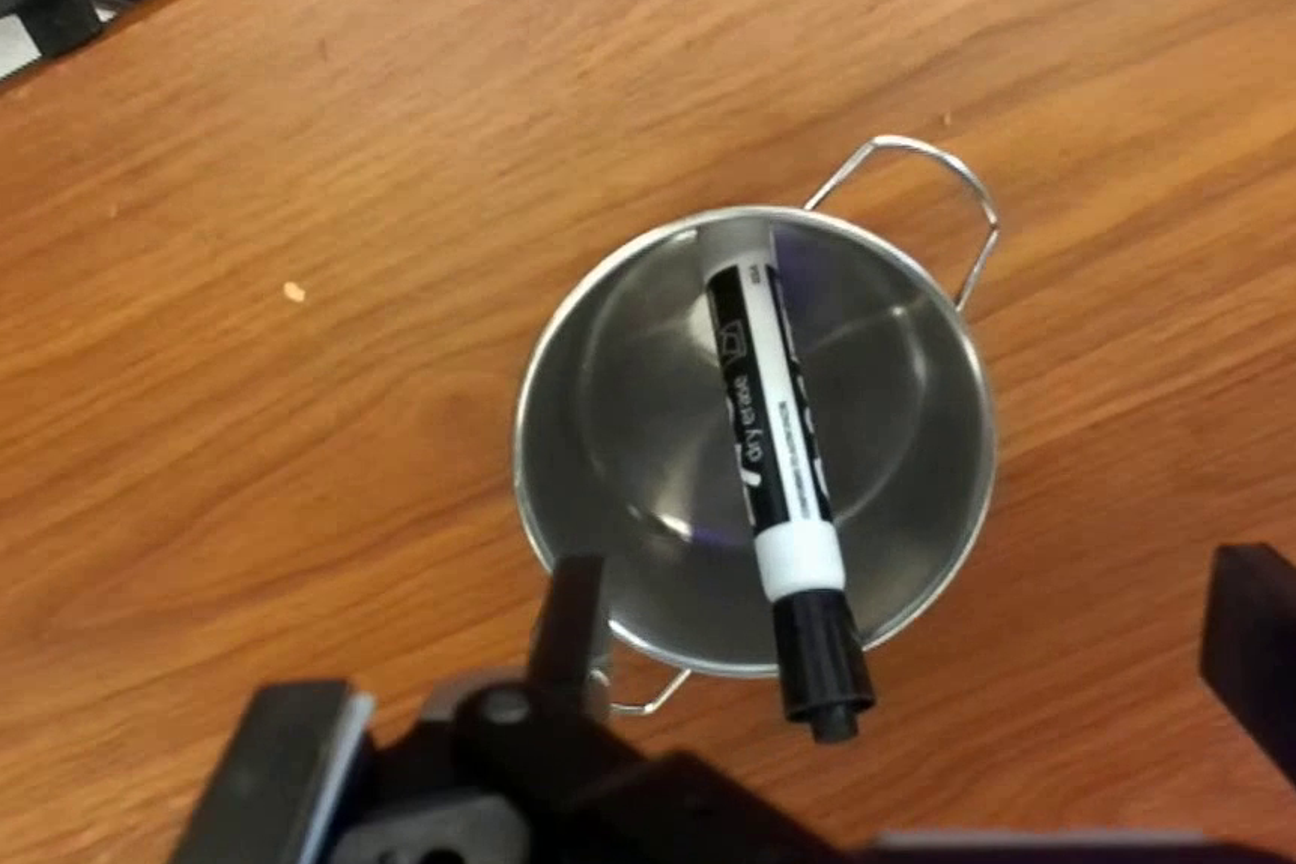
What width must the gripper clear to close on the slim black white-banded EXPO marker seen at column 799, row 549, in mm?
17 mm
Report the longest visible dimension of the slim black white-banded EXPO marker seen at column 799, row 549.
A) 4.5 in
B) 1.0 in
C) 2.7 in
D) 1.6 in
A) 4.5 in
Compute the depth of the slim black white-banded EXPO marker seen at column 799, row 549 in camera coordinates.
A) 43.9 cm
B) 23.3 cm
B) 23.3 cm
